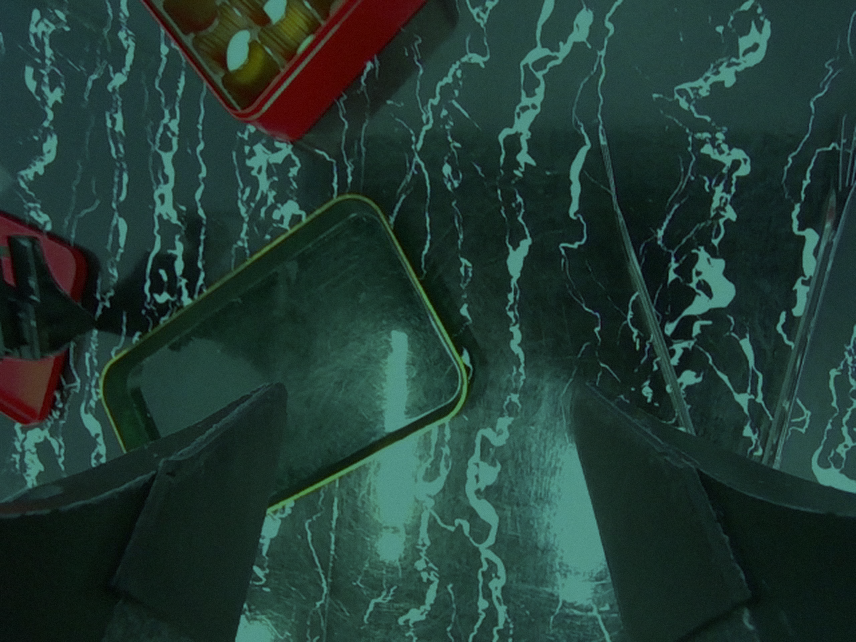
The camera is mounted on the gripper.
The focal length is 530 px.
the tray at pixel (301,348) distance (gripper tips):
29.3 centimetres.
